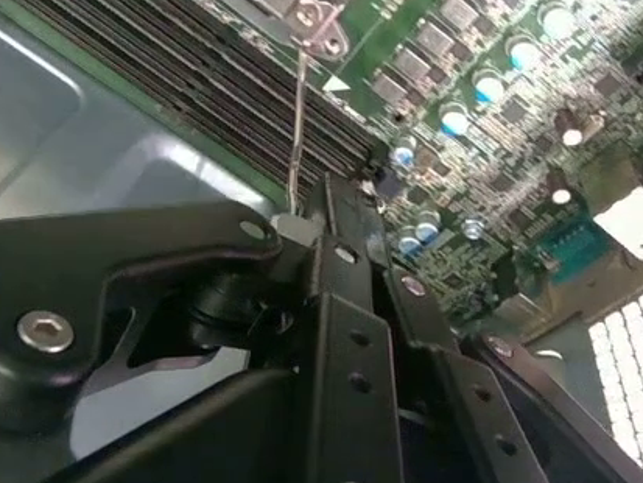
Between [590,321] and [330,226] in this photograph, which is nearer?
[330,226]

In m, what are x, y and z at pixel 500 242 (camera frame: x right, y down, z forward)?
(0.068, 0.000, 0.236)

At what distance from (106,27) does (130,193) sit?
56mm

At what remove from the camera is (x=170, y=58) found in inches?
8.17

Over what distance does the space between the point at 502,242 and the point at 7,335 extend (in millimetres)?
199

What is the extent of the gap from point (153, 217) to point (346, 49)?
119 millimetres

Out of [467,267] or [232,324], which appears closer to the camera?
[232,324]

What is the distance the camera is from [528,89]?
0.648ft

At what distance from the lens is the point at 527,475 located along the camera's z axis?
80mm

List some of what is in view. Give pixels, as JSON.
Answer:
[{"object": "thin wire lever", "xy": [298, 120]}]

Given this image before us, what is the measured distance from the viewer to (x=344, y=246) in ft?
0.40

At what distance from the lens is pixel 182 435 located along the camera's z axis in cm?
7.0

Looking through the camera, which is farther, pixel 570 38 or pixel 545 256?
pixel 545 256

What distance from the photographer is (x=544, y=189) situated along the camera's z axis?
0.719 feet

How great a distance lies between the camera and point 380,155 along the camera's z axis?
0.21 metres

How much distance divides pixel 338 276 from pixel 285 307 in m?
0.01

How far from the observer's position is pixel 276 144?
0.727ft

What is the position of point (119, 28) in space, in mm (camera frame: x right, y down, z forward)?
(-68, -71, 203)
